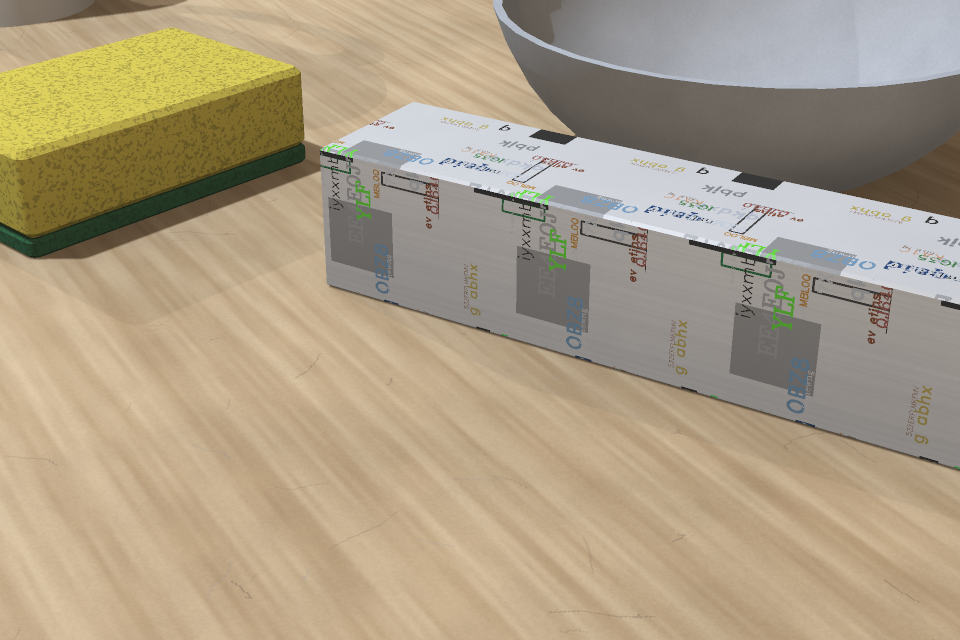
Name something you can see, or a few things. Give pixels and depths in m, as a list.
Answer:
- bowl (752, 50): 0.564 m

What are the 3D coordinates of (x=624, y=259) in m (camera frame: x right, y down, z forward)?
(0.036, -0.015, 0.372)

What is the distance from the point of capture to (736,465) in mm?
348

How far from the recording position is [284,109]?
50.1 centimetres

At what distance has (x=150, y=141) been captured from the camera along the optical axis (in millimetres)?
464

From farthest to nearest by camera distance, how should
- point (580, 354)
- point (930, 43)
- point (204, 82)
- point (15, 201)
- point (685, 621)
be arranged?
point (930, 43)
point (204, 82)
point (15, 201)
point (580, 354)
point (685, 621)

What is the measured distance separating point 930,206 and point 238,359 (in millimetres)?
229

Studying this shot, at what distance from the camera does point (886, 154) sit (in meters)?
0.447

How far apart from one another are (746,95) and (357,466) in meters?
0.158

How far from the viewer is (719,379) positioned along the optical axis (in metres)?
0.371

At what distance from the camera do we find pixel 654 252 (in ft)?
1.203

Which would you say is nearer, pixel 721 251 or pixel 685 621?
pixel 685 621

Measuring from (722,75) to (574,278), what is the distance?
207mm

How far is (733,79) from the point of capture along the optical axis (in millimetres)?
560

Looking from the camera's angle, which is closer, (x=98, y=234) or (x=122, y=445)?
(x=122, y=445)

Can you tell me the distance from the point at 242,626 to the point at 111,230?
0.655 ft

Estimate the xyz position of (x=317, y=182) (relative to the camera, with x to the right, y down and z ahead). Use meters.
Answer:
(-0.054, -0.045, 0.500)

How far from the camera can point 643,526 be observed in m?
0.327
